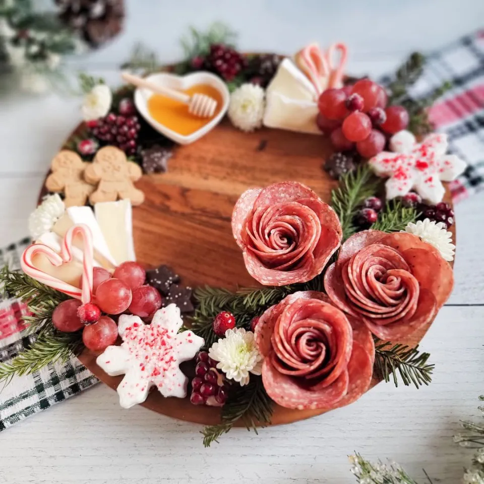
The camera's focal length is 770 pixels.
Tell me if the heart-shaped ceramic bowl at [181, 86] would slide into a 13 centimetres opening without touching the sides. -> yep
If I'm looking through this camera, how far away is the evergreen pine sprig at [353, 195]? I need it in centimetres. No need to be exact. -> The depth is 59 centimetres.
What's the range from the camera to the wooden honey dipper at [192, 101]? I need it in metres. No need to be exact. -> 0.64 metres or so.
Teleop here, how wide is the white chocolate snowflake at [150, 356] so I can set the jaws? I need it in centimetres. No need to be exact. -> It measures about 7 centimetres.
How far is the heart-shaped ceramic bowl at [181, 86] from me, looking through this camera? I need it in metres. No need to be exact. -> Roughly 0.66 metres from the viewpoint.
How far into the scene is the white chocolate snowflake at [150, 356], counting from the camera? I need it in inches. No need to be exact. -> It's roughly 21 inches from the lens.
